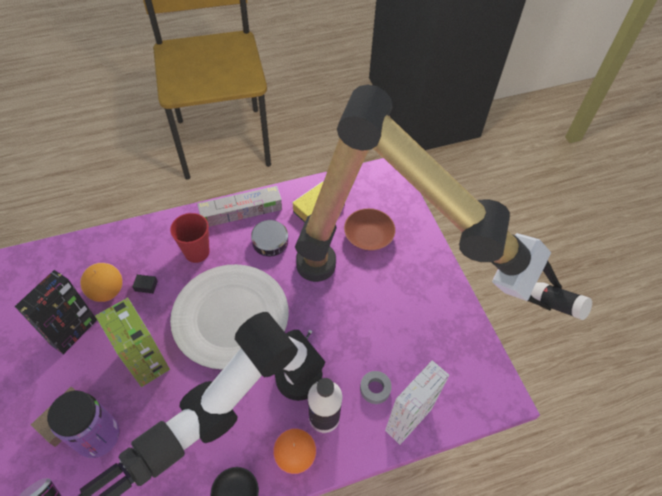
Estimate the camera's range to the cup at pixel <192, 231>. Give it in centimeters.
Answer: about 128.7 cm
Could you figure out which of the spot at pixel <657, 350> and the spot at pixel <83, 467> is farther away?
Answer: the spot at pixel <657, 350>
What's the depth to the box at pixel <57, 312>? Give it in centimeters.
Answer: about 107.9 cm
The spot at pixel <93, 277> — depth? Give it in centimeters.
Answer: about 117.4 cm
